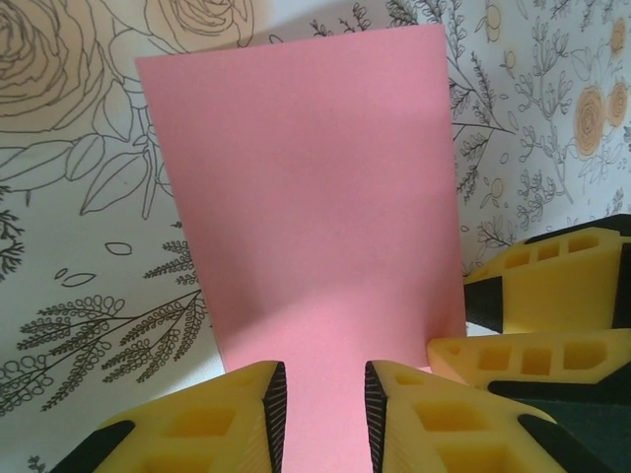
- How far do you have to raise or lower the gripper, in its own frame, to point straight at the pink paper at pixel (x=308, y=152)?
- 0.05 meters up
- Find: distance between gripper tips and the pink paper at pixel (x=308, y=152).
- 0.06 meters
